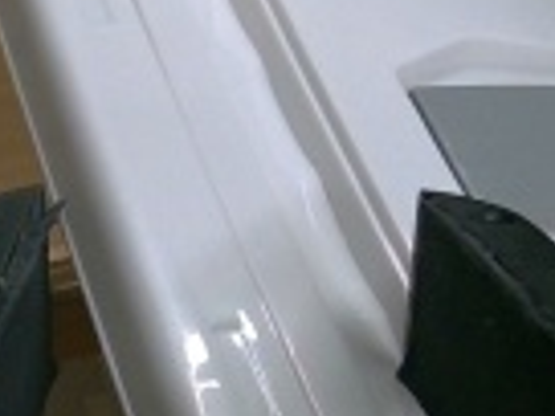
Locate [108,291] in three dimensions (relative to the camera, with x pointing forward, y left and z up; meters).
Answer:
(0.093, 0.018, -0.009)

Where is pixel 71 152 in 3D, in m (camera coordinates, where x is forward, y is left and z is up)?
(0.099, 0.024, 0.006)

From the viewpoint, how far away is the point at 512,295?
83 millimetres

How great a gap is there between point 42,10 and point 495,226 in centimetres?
5.9

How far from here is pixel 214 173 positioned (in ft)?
0.379

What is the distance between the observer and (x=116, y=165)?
0.325 feet

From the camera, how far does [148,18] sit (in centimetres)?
12.7

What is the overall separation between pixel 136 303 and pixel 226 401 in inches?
0.55

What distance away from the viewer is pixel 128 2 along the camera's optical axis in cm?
12.5

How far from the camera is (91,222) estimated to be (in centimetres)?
9.6

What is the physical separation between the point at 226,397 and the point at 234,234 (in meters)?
0.024

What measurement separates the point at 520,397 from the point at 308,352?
0.030 meters

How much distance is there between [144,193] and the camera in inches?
3.96

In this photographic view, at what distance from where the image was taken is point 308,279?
0.382 feet

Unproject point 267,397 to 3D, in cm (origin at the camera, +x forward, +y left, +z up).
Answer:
(9.6, 0.1, -2.1)

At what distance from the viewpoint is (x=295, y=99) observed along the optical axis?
0.158 meters
